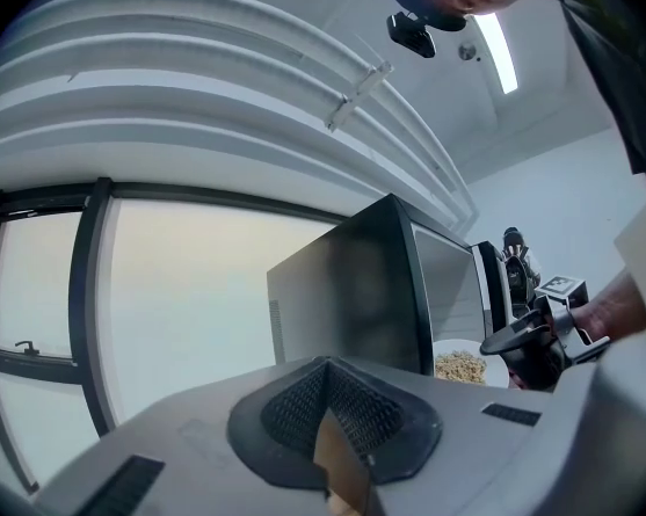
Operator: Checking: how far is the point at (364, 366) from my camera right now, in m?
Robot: Somewhere near 0.088 meters.
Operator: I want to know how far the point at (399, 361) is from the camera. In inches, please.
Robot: About 5.0 inches.
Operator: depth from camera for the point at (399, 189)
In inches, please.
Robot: The point at (399, 189) sits about 58.4 inches away.
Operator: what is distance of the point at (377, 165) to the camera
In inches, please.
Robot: The camera is 46.2 inches from the point at (377, 165).
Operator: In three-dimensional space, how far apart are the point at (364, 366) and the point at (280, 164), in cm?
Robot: Estimated: 91.7 centimeters.
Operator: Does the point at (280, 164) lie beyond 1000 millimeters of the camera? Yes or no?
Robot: No
